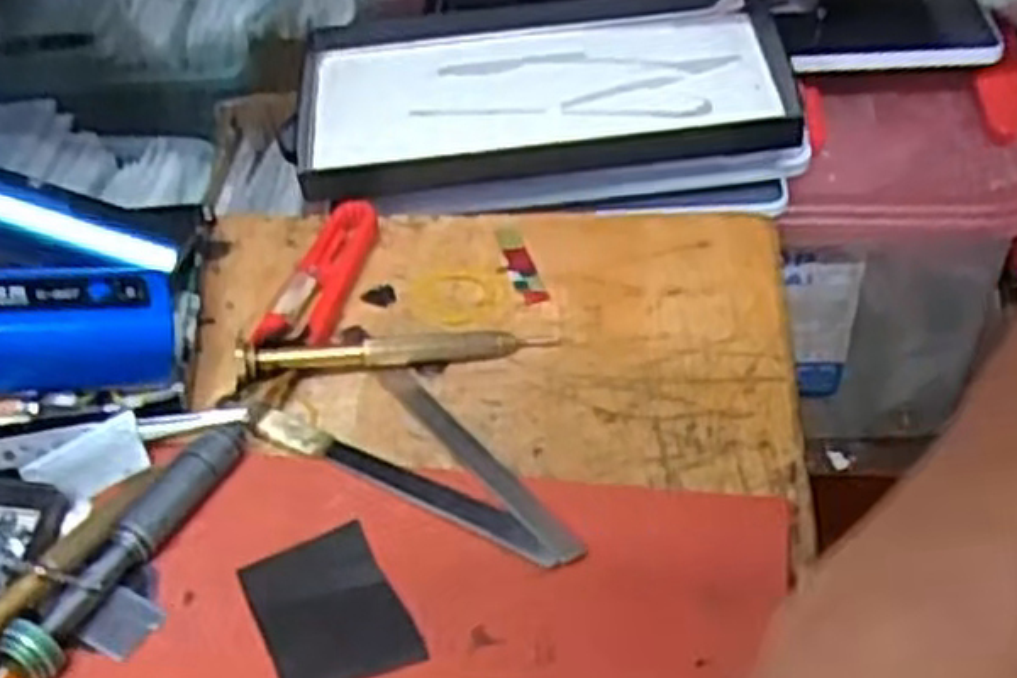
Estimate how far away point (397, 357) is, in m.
0.408
